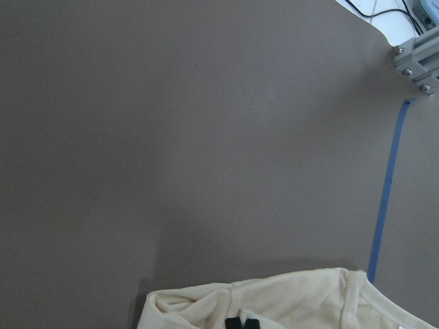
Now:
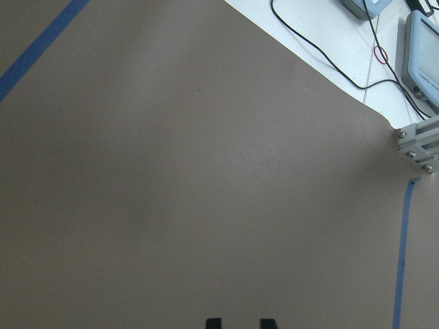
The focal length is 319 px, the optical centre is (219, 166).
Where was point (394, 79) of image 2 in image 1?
[403, 9]
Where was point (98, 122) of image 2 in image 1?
[63, 13]
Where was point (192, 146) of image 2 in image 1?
[165, 45]
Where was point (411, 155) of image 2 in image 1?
[408, 73]
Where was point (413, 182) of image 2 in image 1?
[408, 102]
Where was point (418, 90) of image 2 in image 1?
[429, 22]
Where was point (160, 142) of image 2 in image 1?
[130, 38]
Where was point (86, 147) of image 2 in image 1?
[51, 37]
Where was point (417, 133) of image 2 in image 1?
[415, 47]
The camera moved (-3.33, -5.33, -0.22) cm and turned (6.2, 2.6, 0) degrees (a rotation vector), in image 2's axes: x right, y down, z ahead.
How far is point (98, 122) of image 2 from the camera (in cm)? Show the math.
Match in image 1: (63, 13)
Lens distortion: small
With the camera's turn undone = (63, 13) rotated by (-6.2, -2.6, 0) degrees = (52, 51)
Disparity in y = 51 - 122 = -71 px
Pixels from centre = 51 - 166 = -115 px
Depth = (focal length * move down - pixels from centre * move ahead) / disparity = (319 * (-5.33) - (-115) * (-0.22)) / (-71) = (-1700.27 - 25.3) / (-71) = -1725.57 / (-71) = 24.3 cm
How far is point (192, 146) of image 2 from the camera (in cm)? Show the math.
Match in image 1: (165, 45)
Lens distortion: small
With the camera's turn undone = (165, 45) rotated by (-6.2, -2.6, 0) degrees = (152, 82)
Disparity in y = 82 - 146 = -64 px
Pixels from centre = 82 - 166 = -84 px
Depth = (focal length * move down - pixels from centre * move ahead) / disparity = (319 * (-5.33) - (-84) * (-0.22)) / (-64) = (-1700.27 - 18.48) / (-64) = -1718.75 / (-64) = 26.9 cm
